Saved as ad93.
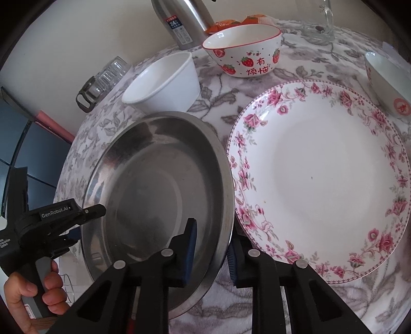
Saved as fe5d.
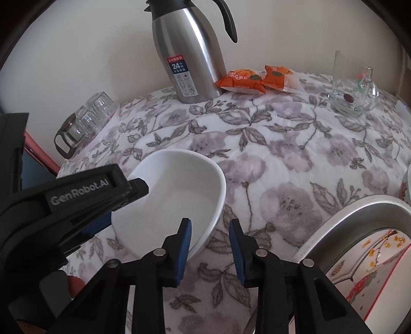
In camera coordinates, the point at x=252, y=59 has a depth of 328 mm.
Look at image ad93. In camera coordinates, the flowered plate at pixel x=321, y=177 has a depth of 105 mm.
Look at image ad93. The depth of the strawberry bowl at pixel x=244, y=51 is 131 mm.
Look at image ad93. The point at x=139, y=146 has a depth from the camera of 200 mm.
